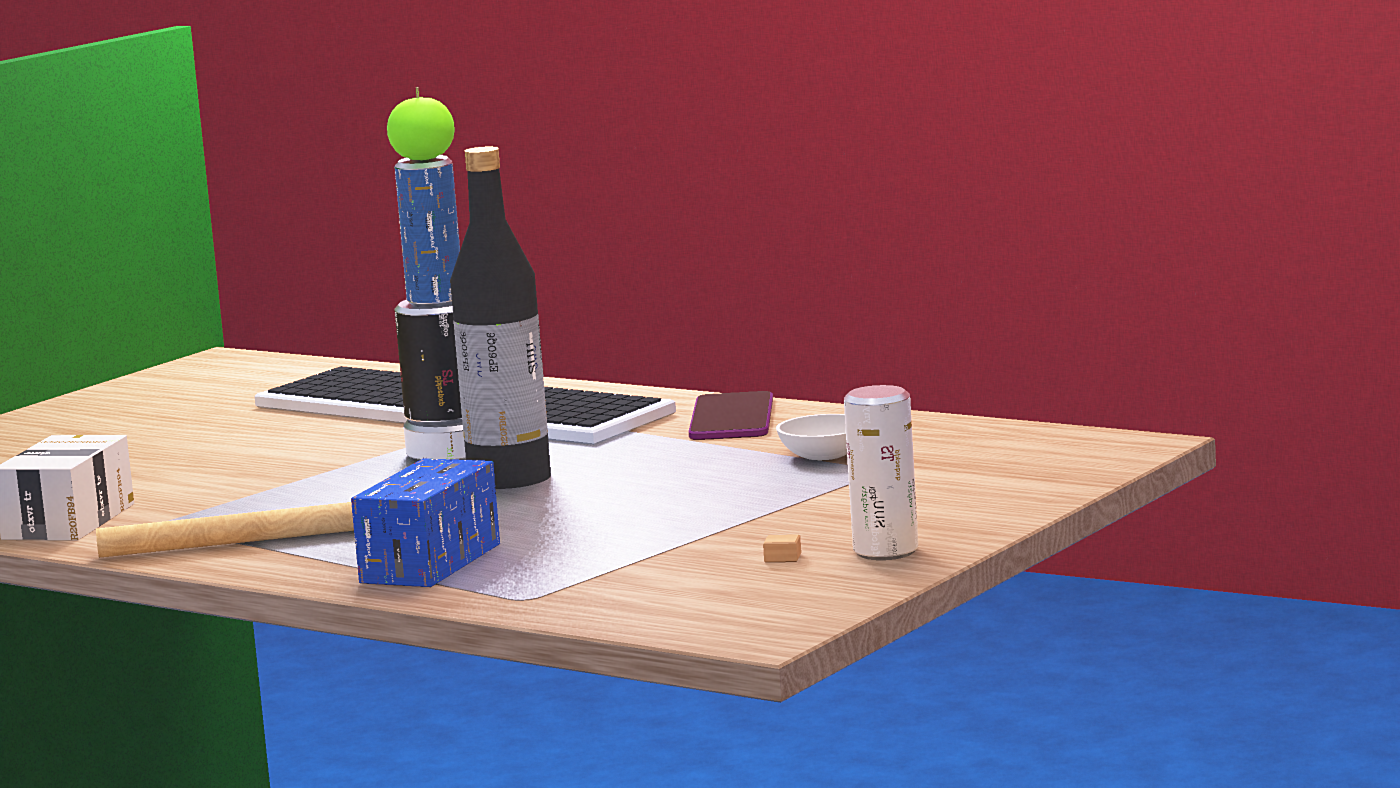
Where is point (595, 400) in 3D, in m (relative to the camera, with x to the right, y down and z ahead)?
(-0.101, 0.006, 3.215)

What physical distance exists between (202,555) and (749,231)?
107.99 inches

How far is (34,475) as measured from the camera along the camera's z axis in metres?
2.904

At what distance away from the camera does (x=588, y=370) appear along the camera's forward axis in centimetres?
573.8

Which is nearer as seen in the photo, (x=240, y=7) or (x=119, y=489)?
(x=119, y=489)

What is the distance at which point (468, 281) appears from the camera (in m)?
2.940

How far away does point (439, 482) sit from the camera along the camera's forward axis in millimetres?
2721

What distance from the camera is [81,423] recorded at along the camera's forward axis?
11.004 feet

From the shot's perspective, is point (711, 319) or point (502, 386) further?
point (711, 319)

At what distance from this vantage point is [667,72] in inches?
216.97

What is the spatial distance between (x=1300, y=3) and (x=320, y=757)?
1800 millimetres

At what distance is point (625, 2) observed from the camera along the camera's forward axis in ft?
18.120

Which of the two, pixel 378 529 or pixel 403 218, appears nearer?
pixel 378 529

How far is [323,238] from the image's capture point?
235.56 inches

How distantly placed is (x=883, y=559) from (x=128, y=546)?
2.145ft

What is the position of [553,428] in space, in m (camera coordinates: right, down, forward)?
(-0.138, 0.033, 3.135)

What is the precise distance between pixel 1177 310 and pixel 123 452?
2469mm
